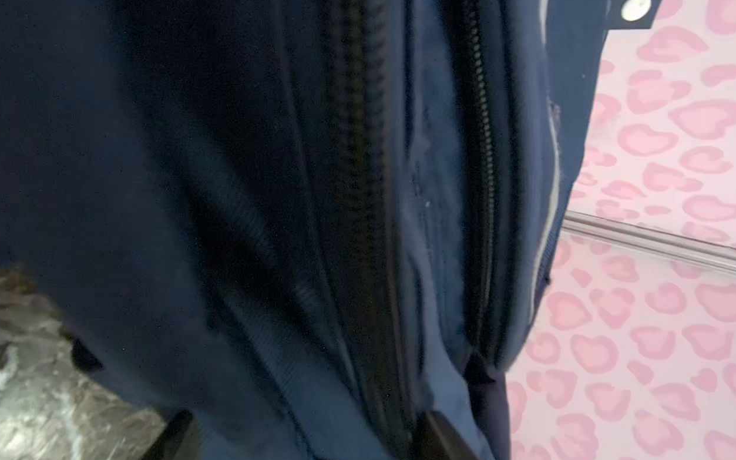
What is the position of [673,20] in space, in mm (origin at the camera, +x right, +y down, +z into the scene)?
(352, -232, 514)

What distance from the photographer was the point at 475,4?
7.6 centimetres

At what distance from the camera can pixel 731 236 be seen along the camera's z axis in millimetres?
783

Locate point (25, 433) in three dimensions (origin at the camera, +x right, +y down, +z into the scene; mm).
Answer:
(-92, 51, 95)

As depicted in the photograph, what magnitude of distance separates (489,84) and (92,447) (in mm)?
147

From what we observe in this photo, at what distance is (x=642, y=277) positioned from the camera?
85.1 centimetres

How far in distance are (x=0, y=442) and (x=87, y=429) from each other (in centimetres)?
2.3

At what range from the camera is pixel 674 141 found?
658mm

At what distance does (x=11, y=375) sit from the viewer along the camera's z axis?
0.289ft

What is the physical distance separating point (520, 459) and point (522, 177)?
2.672 feet

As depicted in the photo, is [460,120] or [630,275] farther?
[630,275]

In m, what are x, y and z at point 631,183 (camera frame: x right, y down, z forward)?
(0.450, -0.079, 0.768)

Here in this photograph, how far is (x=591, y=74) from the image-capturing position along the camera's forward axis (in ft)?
0.651

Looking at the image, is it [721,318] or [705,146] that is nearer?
[705,146]

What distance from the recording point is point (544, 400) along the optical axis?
80.6cm

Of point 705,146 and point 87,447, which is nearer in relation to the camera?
point 87,447

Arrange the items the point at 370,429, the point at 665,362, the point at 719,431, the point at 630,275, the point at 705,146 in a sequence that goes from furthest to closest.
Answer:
1. the point at 630,275
2. the point at 665,362
3. the point at 719,431
4. the point at 705,146
5. the point at 370,429

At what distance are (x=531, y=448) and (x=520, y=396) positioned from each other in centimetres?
7.9

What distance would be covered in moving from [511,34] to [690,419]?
886 mm

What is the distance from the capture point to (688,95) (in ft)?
1.931

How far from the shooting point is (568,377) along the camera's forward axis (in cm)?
81.3

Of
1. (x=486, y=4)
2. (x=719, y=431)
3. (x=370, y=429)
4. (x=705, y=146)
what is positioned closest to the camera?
(x=486, y=4)

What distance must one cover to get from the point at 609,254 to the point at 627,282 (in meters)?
0.059
